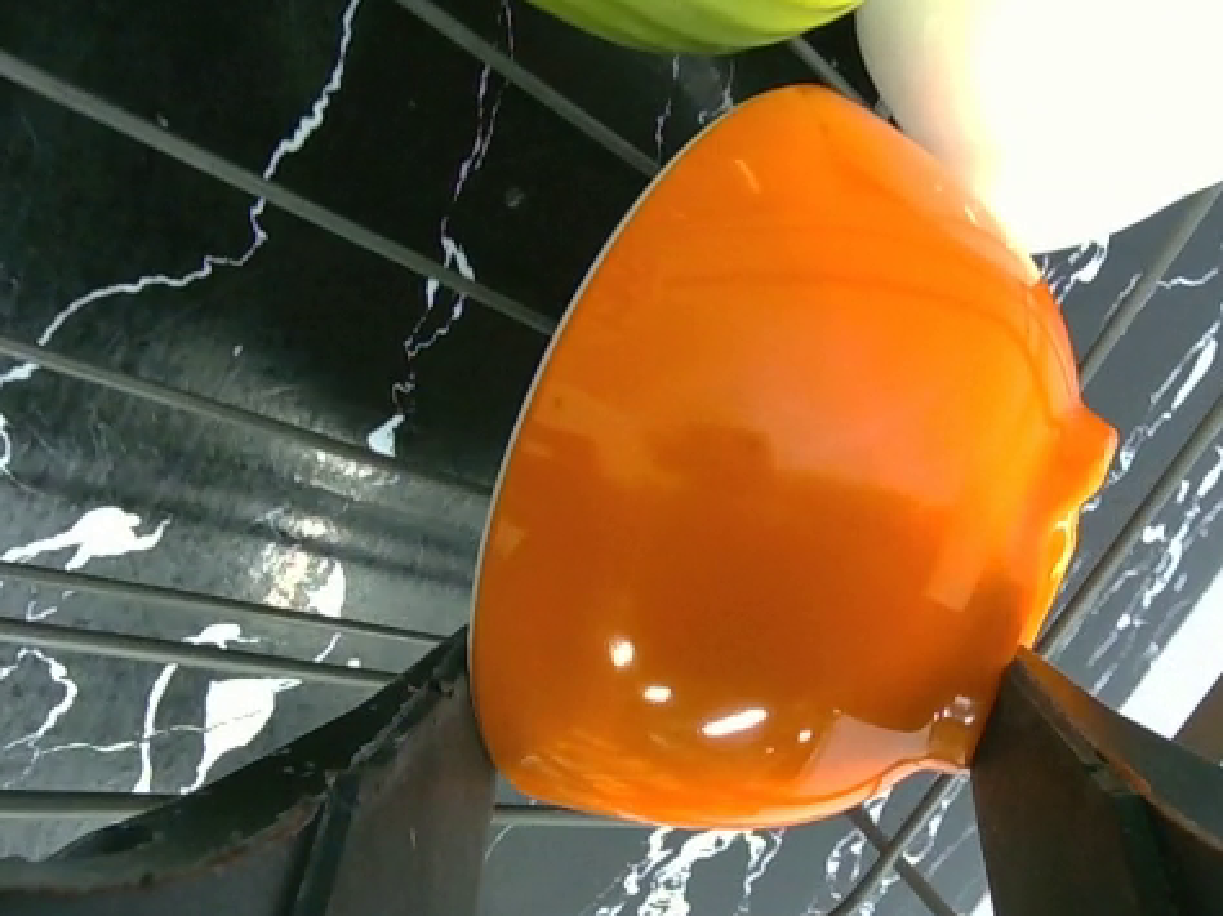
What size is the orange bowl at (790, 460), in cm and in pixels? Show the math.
True size ≈ 8.7 cm
Edges: (627, 820), (946, 183)
Apparent size = √((946 − 627)² + (820 − 183)²) = 712 px
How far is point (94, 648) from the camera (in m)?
0.169
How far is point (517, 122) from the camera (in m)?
0.166
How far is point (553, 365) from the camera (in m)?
0.104
